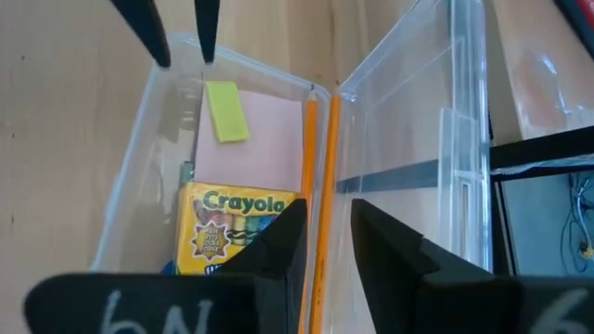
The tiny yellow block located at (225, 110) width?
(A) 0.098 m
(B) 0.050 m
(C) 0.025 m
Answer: (C)
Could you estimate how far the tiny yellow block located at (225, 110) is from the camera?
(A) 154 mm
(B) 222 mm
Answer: (B)
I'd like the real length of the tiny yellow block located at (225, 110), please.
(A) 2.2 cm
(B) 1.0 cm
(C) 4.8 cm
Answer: (C)
